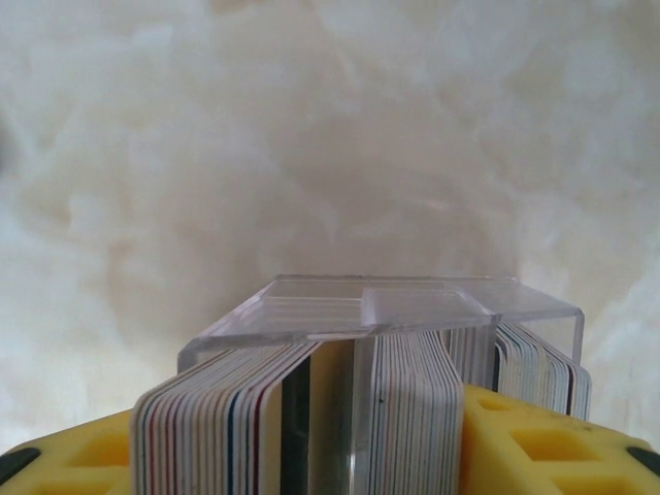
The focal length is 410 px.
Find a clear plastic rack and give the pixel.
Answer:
[413, 303]

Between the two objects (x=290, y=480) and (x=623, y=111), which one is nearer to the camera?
(x=290, y=480)

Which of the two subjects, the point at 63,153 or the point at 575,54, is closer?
the point at 63,153

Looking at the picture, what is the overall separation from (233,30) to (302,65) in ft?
0.075

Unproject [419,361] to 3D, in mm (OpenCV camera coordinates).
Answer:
(15, 19, 69)

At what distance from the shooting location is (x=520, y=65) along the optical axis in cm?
14.8

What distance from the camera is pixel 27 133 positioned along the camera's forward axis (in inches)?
4.34

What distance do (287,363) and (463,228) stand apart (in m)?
0.104

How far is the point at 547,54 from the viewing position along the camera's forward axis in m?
0.151

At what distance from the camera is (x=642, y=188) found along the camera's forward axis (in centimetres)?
16.8

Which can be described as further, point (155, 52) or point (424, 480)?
point (155, 52)

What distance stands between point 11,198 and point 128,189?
30 millimetres

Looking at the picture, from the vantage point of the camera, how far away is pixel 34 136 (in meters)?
0.111

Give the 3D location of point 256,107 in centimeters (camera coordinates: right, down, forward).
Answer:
(-2.3, -4.5, 12.5)

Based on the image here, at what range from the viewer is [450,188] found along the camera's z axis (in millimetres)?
145

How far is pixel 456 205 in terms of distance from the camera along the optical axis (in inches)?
5.75

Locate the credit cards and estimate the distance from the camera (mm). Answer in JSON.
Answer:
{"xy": [218, 414], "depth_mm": 52}

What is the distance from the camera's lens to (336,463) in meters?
0.069
